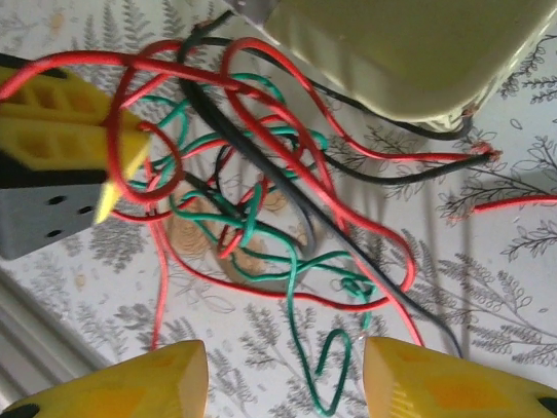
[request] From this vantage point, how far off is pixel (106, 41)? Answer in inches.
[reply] About 10.7 inches
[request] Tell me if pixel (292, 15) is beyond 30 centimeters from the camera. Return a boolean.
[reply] False
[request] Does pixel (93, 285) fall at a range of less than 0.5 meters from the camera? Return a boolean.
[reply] True
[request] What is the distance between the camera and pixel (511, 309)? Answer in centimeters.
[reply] About 16.7 centimeters
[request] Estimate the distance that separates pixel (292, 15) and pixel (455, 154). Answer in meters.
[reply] About 0.099 meters
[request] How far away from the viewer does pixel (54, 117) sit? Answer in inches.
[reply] About 5.4 inches
